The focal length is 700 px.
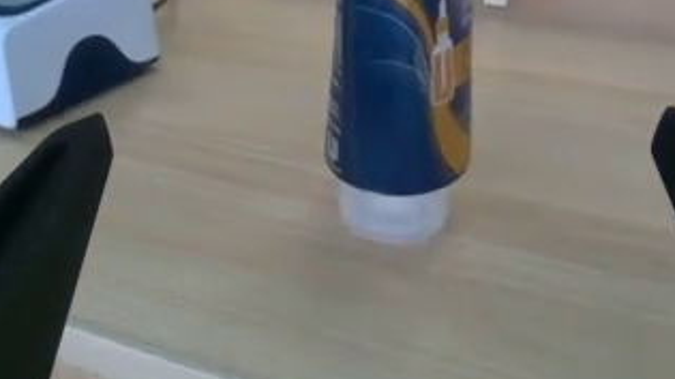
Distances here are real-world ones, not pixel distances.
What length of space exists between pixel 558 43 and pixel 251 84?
206 mm

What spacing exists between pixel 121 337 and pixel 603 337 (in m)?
0.172

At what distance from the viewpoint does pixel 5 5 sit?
14.17 inches

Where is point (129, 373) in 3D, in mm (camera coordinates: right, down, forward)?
(-72, 64, 245)

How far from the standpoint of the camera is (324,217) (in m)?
0.308

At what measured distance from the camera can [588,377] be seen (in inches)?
9.25

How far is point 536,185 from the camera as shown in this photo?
0.325m

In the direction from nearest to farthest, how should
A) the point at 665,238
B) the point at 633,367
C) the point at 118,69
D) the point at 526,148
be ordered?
the point at 633,367, the point at 665,238, the point at 526,148, the point at 118,69

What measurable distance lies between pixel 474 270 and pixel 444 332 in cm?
3.6

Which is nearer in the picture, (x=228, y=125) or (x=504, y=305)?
(x=504, y=305)

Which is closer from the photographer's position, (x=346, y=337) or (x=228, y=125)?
(x=346, y=337)

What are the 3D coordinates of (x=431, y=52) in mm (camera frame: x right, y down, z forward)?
(31, -46, 231)

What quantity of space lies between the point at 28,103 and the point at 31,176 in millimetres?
288

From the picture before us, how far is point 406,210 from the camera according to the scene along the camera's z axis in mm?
269

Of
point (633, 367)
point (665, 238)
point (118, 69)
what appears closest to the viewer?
point (633, 367)

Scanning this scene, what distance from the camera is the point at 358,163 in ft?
0.839

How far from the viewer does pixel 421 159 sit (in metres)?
0.252

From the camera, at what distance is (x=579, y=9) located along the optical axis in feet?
1.694

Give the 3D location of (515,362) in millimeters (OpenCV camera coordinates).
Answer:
(61, 59, 240)

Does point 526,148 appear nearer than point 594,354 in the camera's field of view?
No

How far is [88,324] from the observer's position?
260 millimetres

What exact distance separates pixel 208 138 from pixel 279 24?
0.540 ft

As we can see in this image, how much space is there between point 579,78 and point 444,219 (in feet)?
0.592
